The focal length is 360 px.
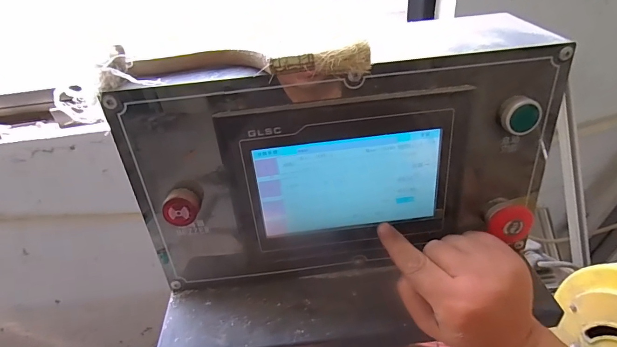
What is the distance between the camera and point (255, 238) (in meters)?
0.321

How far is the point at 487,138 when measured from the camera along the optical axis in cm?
29.9

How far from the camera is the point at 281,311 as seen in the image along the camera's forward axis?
330 millimetres

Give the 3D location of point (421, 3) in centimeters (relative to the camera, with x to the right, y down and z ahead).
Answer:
(21.9, -32.9, 69.0)

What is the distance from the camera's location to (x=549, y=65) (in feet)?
0.904

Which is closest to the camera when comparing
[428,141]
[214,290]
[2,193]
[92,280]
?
[428,141]

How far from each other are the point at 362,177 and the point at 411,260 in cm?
7.8

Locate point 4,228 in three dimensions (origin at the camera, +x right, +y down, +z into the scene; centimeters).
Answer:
(-73.0, 13.3, 85.7)

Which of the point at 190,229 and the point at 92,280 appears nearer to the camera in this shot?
the point at 190,229

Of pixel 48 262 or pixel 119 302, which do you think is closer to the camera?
pixel 48 262

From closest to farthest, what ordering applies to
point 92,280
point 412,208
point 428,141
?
point 428,141 → point 412,208 → point 92,280

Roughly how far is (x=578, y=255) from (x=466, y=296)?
28.34 inches

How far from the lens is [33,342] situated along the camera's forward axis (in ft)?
3.748

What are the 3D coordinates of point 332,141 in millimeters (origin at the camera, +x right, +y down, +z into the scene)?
(19, -26, 288)

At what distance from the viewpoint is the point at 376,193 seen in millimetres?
312

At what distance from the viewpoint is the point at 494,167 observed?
315mm

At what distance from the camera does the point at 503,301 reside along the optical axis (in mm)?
247

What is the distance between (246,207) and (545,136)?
0.262m

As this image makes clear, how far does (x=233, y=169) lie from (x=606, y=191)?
1005 millimetres

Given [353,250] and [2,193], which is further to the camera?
[2,193]

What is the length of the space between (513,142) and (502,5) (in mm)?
478

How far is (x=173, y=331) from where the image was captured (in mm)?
326

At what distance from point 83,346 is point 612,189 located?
64.39 inches
